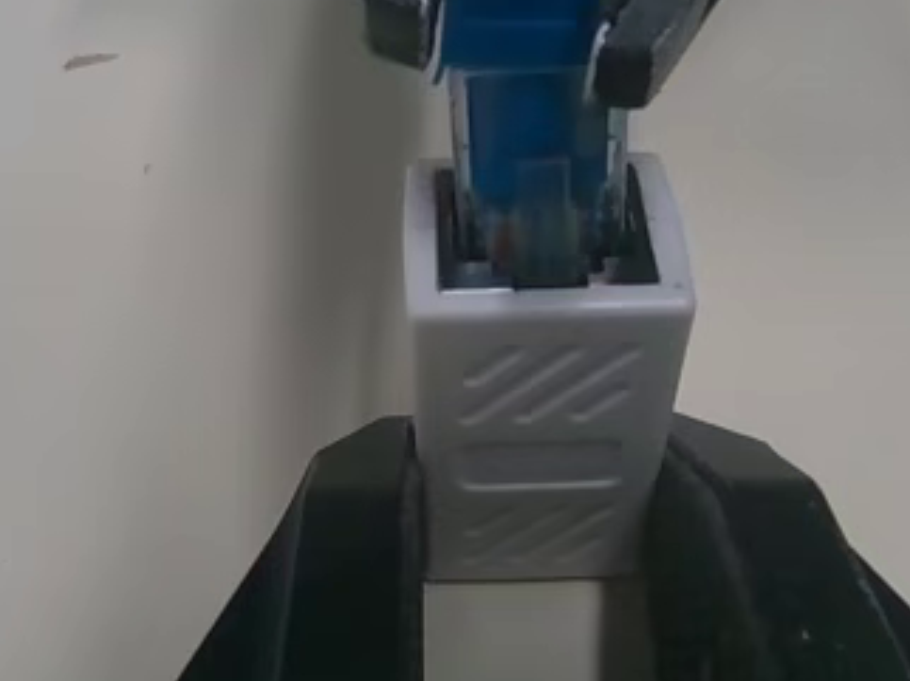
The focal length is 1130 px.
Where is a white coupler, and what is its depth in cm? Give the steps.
Pixel: (541, 405)
Edges: (416, 374), (681, 364)
Span in the image = √((681 - 416)² + (374 - 364)²) = 265 px
True span ≈ 1.9 cm
Distance from the camera = focal length × true span / span in the image = 1130 × 1.9 / 265 = 8.1 cm
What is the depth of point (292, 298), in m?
0.122
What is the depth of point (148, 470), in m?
0.109
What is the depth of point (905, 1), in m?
0.152
